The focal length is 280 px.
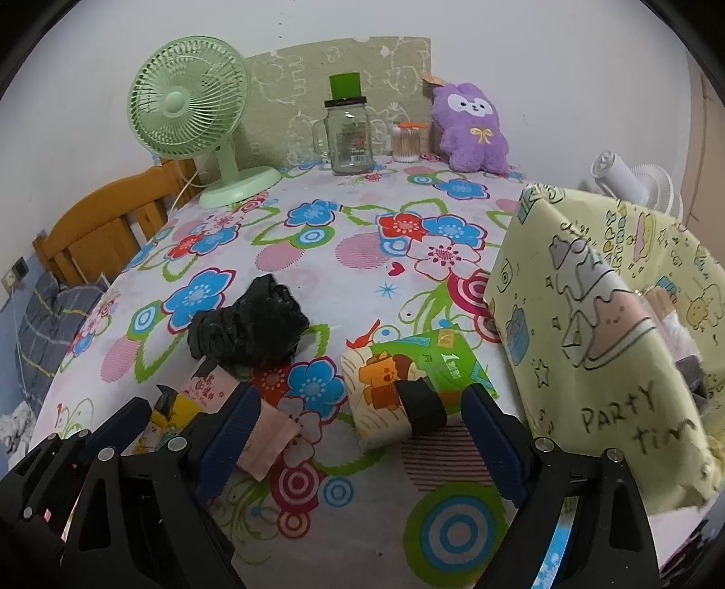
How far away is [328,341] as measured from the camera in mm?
189

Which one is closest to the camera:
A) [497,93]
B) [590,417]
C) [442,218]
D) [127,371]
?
[590,417]

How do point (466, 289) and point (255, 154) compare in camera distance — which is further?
point (255, 154)

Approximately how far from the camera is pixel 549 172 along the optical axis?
543 millimetres

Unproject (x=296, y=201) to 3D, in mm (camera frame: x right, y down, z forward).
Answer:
(-95, -160, 382)

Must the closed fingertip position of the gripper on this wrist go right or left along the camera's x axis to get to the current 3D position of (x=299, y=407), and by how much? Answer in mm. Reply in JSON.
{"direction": "left", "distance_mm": 37}

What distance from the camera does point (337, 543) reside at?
9.8 cm

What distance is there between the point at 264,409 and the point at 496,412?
0.389 ft

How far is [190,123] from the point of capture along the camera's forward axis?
11.38 inches

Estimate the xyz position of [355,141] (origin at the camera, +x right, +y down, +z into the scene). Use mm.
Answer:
(-9, -282, 403)

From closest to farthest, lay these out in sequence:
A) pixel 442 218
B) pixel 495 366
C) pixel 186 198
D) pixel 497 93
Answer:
pixel 495 366 → pixel 442 218 → pixel 497 93 → pixel 186 198

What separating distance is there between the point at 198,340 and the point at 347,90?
0.429 m

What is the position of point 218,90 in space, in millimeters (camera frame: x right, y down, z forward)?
(-203, -316, 268)

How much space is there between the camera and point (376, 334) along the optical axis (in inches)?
7.47

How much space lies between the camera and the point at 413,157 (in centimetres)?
48.5

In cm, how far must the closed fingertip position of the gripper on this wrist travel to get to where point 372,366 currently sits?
1.4

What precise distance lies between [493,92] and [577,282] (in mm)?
623

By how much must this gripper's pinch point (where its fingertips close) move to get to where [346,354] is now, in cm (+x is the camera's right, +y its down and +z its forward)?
(-0.9, -1.3, 2.0)

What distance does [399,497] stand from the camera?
0.372 ft

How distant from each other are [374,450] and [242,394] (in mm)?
75

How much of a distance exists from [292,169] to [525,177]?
1.565 feet

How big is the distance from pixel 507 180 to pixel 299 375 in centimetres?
46.8

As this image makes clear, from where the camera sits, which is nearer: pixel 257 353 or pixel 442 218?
pixel 257 353

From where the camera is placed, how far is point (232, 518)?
0.106m

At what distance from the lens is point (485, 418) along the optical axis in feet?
0.293

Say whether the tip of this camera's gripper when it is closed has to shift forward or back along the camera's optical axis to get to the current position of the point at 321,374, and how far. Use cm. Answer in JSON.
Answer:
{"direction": "forward", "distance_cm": 4.1}

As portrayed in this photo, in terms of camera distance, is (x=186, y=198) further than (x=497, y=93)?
Yes
